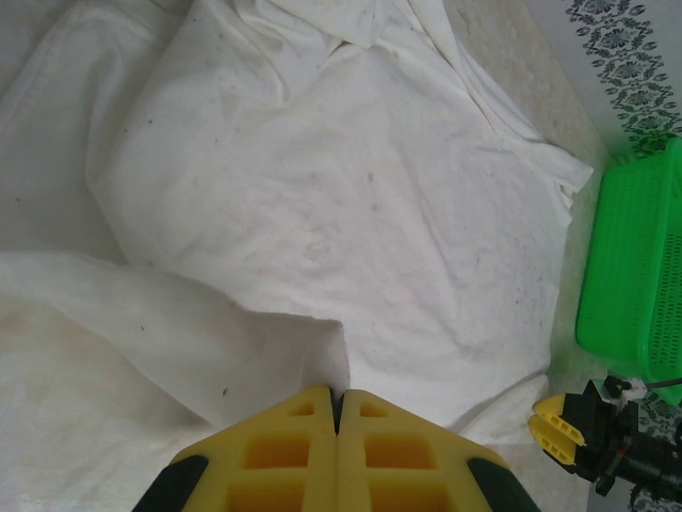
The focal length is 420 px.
Query: What's the distance to the spot at pixel 553,405 from the camera position?
Result: 489 millimeters
Query: What's the distance to the spot at pixel 48,182 from the camera position?
Result: 200 millimeters
Query: What's the distance to the spot at pixel 283,201 from the camera position?
Result: 286 millimeters
Query: What's the distance to the spot at pixel 415,350 from the camera position?
Result: 377 millimeters
Query: What's the distance to the spot at pixel 629,261 from the camera position?
Result: 587 millimeters
Query: What's the distance to the spot at pixel 204,266 from the camera position?
Result: 251 millimeters
Query: Please report the distance between the lens and the spot at pixel 484,117.
Result: 449 millimeters
Query: how far away is the spot at pixel 283,201 from the spot at pixel 629,261
Result: 544 millimeters
